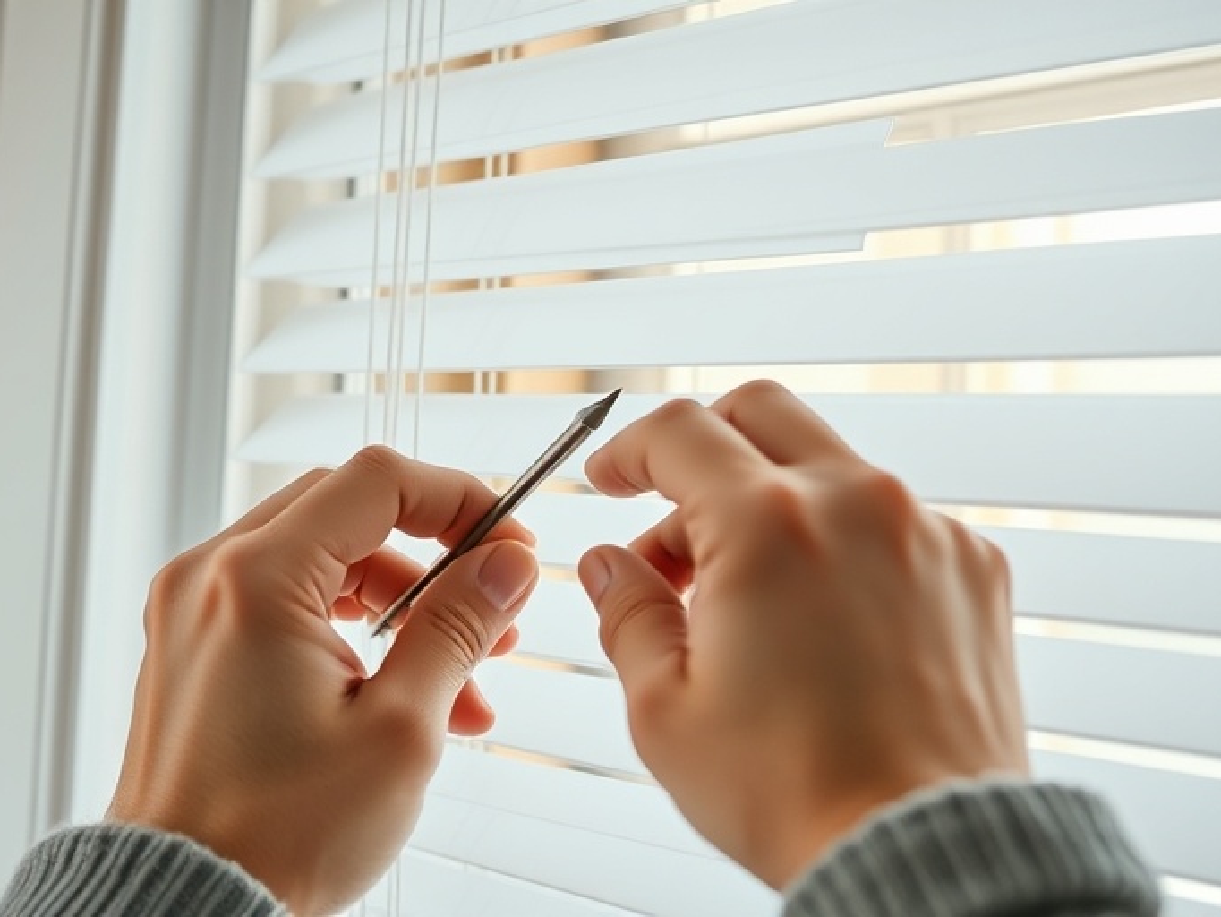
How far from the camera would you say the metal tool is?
58.2 centimetres

